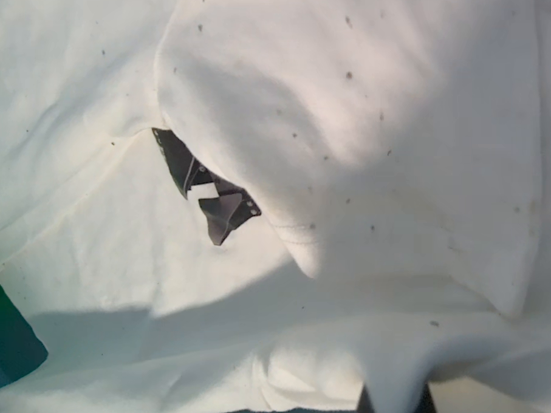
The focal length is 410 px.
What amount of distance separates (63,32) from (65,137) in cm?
6.5

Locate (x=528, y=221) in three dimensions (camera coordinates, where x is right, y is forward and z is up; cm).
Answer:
(9.1, 13.1, -0.6)

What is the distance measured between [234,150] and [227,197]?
0.174 feet

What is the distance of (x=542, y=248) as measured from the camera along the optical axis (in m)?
0.134

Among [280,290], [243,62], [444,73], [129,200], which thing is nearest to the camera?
[444,73]

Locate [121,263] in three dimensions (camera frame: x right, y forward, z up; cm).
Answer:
(-10.7, 34.3, -3.7)

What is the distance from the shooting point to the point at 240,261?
256 mm

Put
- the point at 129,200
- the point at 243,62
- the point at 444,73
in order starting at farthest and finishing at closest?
the point at 129,200
the point at 243,62
the point at 444,73

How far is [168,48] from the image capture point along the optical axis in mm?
196

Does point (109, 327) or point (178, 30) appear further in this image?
point (109, 327)

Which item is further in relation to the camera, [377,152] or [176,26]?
[176,26]

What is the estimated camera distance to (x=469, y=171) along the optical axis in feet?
0.454

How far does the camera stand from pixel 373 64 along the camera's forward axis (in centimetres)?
14.3

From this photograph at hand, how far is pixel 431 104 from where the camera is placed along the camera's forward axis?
0.449 ft

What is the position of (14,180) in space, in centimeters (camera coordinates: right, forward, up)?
(-20.1, 39.0, 2.3)

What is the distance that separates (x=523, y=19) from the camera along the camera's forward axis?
0.107 m

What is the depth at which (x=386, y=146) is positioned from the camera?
15.5 cm

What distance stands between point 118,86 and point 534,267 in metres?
0.220

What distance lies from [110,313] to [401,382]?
35.4 cm

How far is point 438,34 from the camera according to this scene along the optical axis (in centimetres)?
12.5

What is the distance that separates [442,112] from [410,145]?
1.8cm
